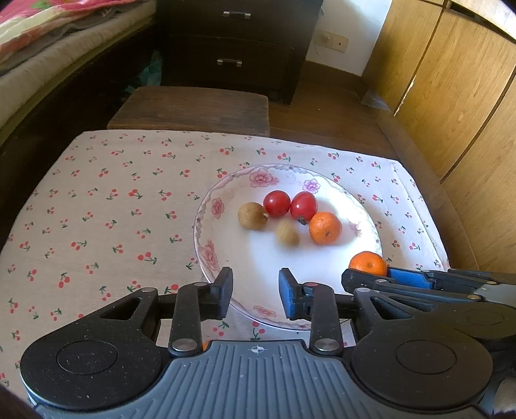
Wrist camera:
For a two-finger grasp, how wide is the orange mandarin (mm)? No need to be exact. 35 mm
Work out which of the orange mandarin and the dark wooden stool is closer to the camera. the orange mandarin
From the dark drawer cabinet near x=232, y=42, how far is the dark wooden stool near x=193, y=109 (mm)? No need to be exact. 548 mm
